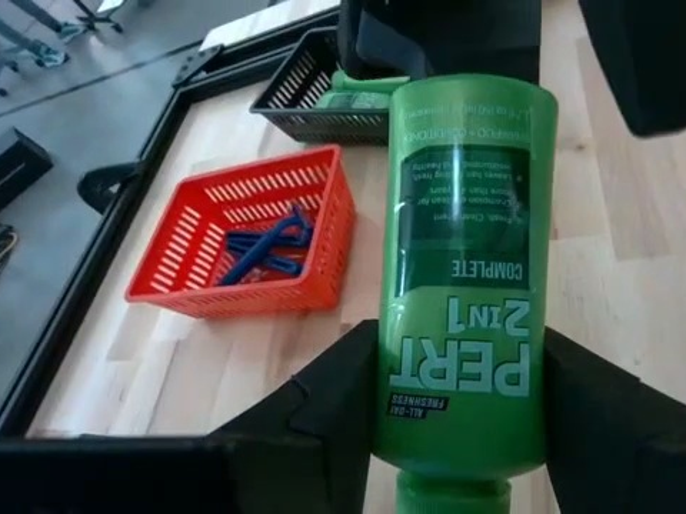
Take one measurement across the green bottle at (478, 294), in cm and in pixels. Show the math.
True span ≈ 3.1 cm
Endpoints: (382, 292), (545, 297)
Apparent span = √((545 - 382)² + (297 - 292)²) = 163 px
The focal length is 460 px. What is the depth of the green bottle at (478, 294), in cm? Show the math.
Distance from the camera = focal length · true span / apparent span = 460 · 3.1 / 163 = 8.7 cm
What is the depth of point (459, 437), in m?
0.081
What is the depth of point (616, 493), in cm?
6.5
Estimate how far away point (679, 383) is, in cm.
21.8
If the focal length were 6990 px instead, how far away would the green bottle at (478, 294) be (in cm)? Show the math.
Distance from the camera = focal length · true span / apparent span = 6990 · 3.1 / 163 = 132.9 cm
